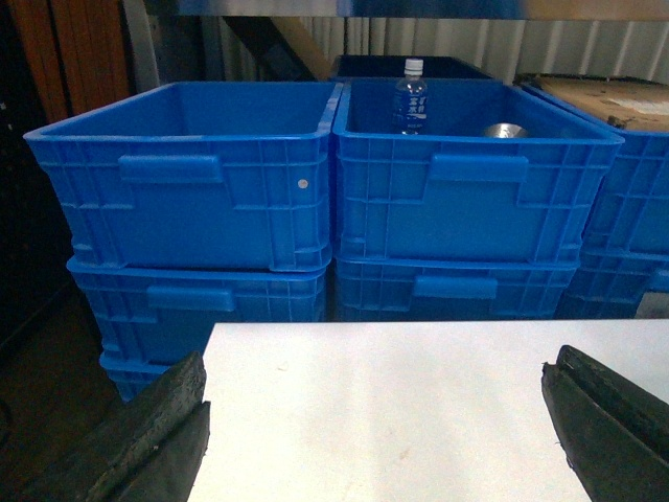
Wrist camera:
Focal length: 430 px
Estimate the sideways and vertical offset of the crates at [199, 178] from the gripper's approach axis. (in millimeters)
The in-plane displacement from the gripper axis to the crates at [199, 178] amounts to 150 millimeters left and 74 millimeters down.
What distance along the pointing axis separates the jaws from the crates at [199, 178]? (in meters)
Depth-wise, along the approach, the crates at [199, 178] lies in front of the fingers by 0.335 meters.
